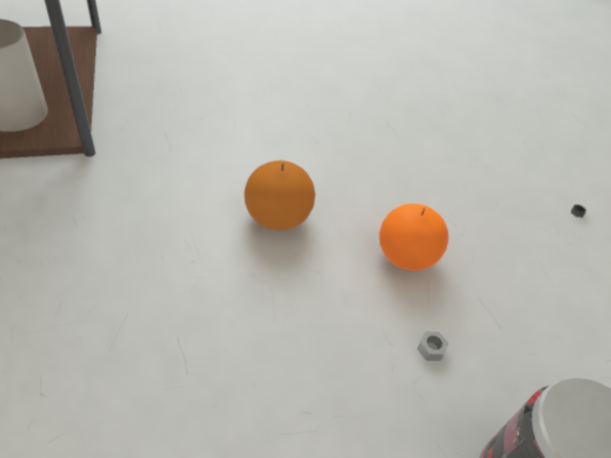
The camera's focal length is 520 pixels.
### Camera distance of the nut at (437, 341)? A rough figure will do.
0.54 meters.

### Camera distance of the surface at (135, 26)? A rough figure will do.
0.92 meters.

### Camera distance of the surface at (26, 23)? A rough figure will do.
0.89 meters.

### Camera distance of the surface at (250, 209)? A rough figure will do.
0.59 meters.

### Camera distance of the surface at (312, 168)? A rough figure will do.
0.71 meters.

